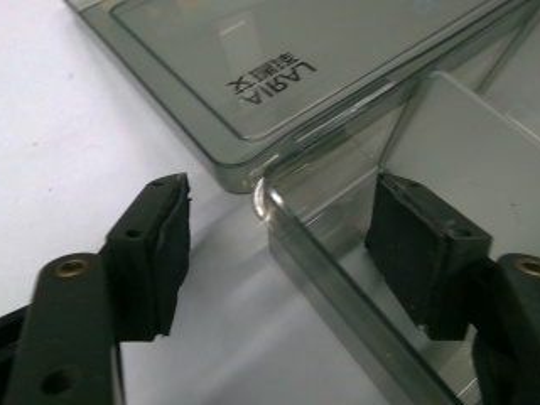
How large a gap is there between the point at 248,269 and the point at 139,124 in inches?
2.75

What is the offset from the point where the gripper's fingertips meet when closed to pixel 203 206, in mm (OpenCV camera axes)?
(-28, -1, 7)

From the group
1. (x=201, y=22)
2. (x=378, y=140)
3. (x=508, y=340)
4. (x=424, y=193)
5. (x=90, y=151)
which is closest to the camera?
(x=508, y=340)

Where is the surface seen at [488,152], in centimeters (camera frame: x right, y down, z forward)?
(5.0, -1.1, 8.5)

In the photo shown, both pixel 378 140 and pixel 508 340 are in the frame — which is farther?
pixel 378 140

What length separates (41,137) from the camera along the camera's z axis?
0.132m

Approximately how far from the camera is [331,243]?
0.111m

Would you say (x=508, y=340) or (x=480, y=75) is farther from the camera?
(x=480, y=75)

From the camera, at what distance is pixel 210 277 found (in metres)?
0.108

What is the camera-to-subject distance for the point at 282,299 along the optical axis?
0.345 feet

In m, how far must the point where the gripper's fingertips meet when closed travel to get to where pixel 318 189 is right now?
0.013

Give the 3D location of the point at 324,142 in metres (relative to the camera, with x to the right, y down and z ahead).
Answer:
(0.012, -0.014, 0.084)

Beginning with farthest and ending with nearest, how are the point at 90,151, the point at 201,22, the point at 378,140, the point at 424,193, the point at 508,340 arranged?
the point at 201,22, the point at 90,151, the point at 378,140, the point at 424,193, the point at 508,340

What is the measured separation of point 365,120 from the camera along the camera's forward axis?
3.54 inches

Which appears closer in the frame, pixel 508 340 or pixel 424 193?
pixel 508 340

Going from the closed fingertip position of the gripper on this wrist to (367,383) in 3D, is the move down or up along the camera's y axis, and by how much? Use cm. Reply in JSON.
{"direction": "down", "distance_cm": 4.5}

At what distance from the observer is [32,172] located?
0.409 ft

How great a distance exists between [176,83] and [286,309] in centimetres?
8.8

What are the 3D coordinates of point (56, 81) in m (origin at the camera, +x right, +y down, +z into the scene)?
(-0.087, -0.049, 0.145)

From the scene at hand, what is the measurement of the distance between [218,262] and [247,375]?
3.2cm

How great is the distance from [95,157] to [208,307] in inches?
2.69

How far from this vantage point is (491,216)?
9.4cm

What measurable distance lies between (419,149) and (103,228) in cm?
9.8

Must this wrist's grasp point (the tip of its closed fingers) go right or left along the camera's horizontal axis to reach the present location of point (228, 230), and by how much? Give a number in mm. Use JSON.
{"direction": "left", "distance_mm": 19}

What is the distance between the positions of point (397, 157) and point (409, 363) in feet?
0.218

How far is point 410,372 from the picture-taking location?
0.061 meters

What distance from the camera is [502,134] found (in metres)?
0.080
